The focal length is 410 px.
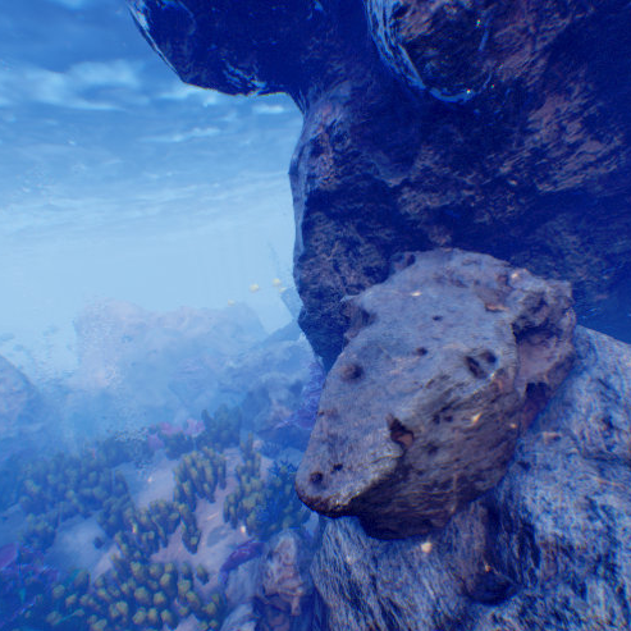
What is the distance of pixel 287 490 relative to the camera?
7.93 metres

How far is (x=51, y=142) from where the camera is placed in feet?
61.8

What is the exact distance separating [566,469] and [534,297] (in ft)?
5.88

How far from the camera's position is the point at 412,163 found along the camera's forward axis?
4.69m

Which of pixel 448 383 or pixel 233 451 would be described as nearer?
pixel 448 383

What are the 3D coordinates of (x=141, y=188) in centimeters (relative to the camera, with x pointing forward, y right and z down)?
(2983, -1207, -881)

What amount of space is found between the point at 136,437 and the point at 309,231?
28.1 ft

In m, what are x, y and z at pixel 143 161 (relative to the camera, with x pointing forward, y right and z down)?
(23.78, -9.46, -8.51)

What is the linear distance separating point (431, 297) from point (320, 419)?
1.90 metres

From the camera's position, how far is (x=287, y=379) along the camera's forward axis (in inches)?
448

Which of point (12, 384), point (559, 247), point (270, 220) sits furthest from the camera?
point (270, 220)

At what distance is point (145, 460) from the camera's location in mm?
10282

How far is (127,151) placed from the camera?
851 inches

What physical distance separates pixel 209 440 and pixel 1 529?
4.34 metres

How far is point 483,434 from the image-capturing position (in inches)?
148

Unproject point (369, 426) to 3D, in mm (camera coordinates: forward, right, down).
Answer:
(3424, 466, 950)

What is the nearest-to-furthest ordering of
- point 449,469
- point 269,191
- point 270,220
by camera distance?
point 449,469
point 269,191
point 270,220

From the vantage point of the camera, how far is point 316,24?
4.96 m

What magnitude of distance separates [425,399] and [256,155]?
2563 centimetres

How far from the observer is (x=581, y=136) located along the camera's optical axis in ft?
14.2

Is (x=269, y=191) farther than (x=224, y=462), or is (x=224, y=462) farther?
(x=269, y=191)

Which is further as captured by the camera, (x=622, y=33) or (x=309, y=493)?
(x=622, y=33)

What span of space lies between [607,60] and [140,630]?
9454mm
